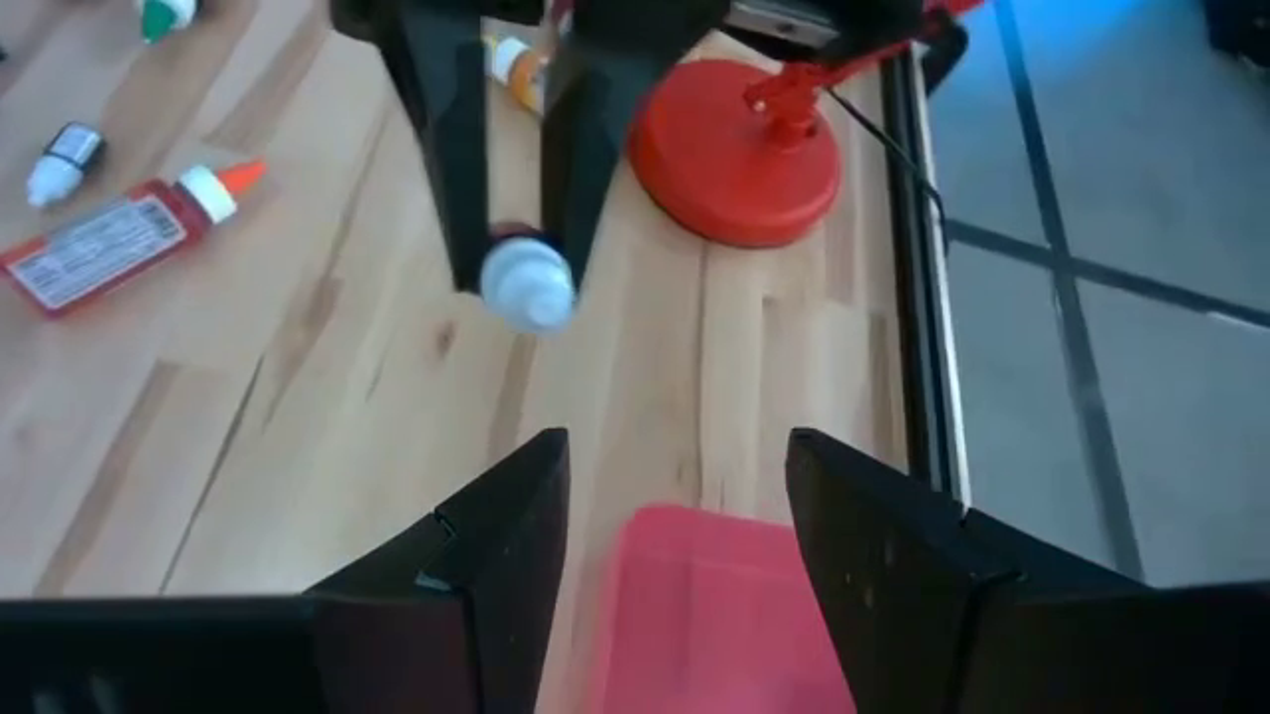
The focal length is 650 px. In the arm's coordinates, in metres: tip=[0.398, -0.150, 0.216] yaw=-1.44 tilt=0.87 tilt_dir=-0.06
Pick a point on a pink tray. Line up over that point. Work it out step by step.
Pink tray: at (711, 645)
Spot straight below the gripper: (551, 615)
Offset right in the picture ≈ 0.079 m
Offset up in the picture ≈ -0.011 m
Picture right, in the arm's axes = (cos(yaw), sin(yaw)) = (cos(-1.44), sin(-1.44)) = (0.130, -0.991)
Picture up, in the arm's axes = (-sin(yaw), cos(yaw)) = (0.991, 0.130)
Move = offset right · picture right + offset up · picture up = 0.079 · (0.130, -0.991) + (-0.011) · (0.991, 0.130) = (-0.001, -0.080) m
Goal = tip + move = (0.398, -0.150) + (-0.001, -0.080) = (0.397, -0.230) m
Length of the move = √((-0.001)² + (-0.080)²) = 0.080 m
Already lined up (within 0.02 m)? 0.080 ≥ 0.02, so no
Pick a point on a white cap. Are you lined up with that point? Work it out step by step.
White cap: at (526, 278)
Spot straight below the gripper: (551, 615)
Offset right in the picture ≈ -0.031 m
Offset up in the picture ≈ 0.035 m
Picture right, in the arm's axes = (cos(yaw), sin(yaw)) = (cos(-1.44), sin(-1.44)) = (0.130, -0.991)
Picture up, in the arm's axes = (-sin(yaw), cos(yaw)) = (0.991, 0.130)
Move = offset right · picture right + offset up · picture up = -0.031 · (0.130, -0.991) + 0.035 · (0.991, 0.130) = (0.031, 0.035) m
Goal = tip + move = (0.398, -0.150) + (0.031, 0.035) = (0.429, -0.115) m
Length of the move = √(0.031² + 0.035²) = 0.047 m
Lined up (within 0.02 m)? 0.047 ≥ 0.02, so no
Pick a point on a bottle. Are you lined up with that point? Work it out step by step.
Bottle: at (72, 264)
Spot straight below the gripper: (551, 615)
Offset right in the picture ≈ -0.227 m
Offset up in the picture ≈ 0.135 m
Picture right, in the arm's axes = (cos(yaw), sin(yaw)) = (cos(-1.44), sin(-1.44)) = (0.130, -0.991)
Picture up, in the arm's axes = (-sin(yaw), cos(yaw)) = (0.991, 0.130)
Move = offset right · picture right + offset up · picture up = -0.227 · (0.130, -0.991) + 0.135 · (0.991, 0.130) = (0.104, 0.243) m
Goal = tip + move = (0.398, -0.150) + (0.104, 0.243) = (0.502, 0.093) m
Length of the move = √(0.104² + 0.243²) = 0.264 m
Lined up (within 0.02 m)? 0.264 ≥ 0.02, so no
